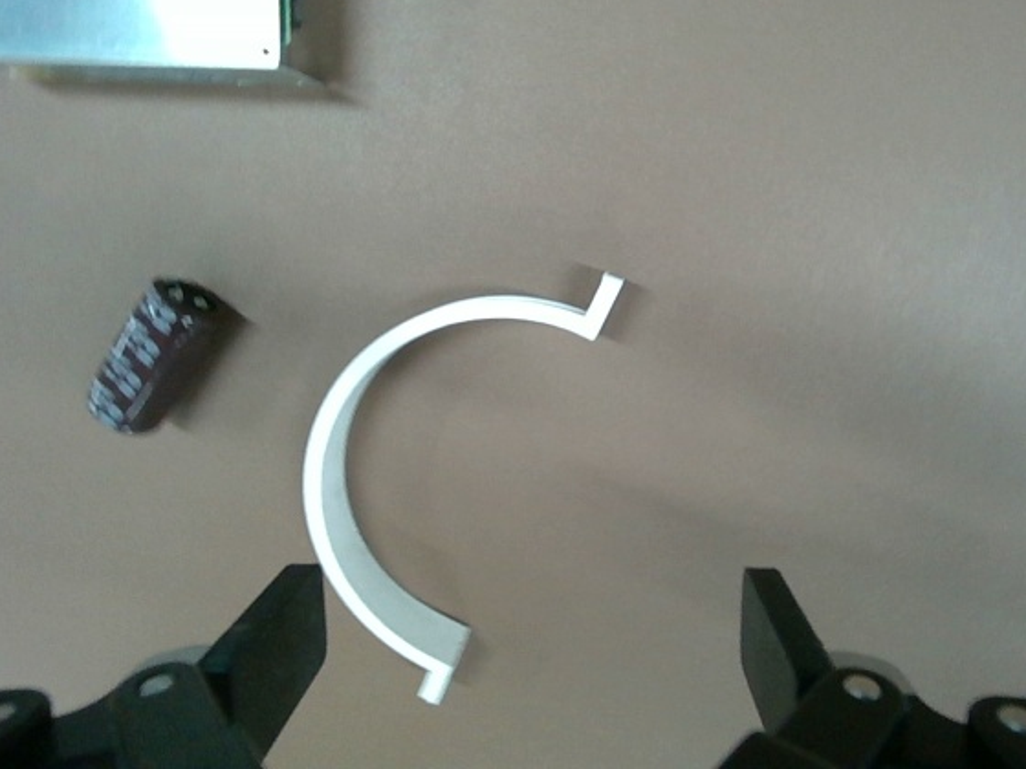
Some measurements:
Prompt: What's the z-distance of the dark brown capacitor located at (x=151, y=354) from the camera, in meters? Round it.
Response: Its depth is about 0.28 meters.

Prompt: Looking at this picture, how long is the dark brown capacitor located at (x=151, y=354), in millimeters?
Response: I make the dark brown capacitor located at (x=151, y=354) about 66 millimeters.

